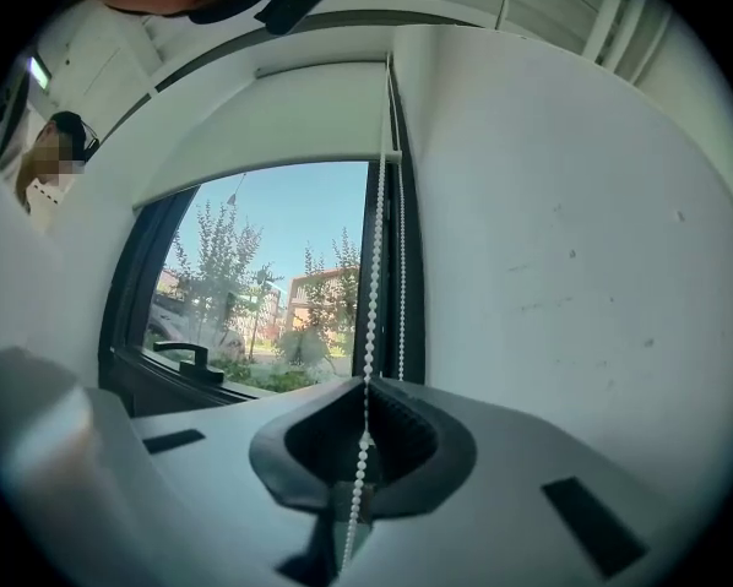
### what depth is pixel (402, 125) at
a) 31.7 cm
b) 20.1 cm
a)

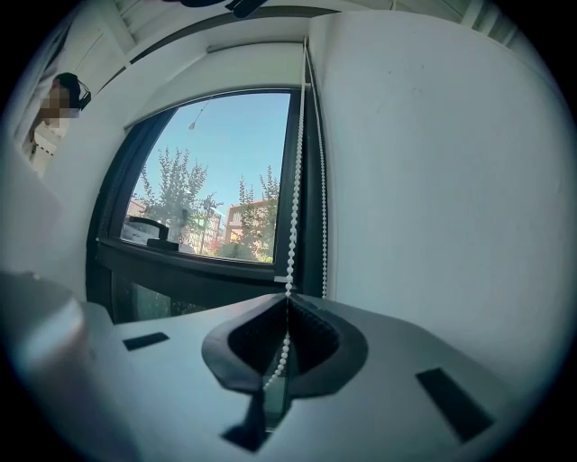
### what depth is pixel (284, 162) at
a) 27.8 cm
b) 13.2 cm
a)

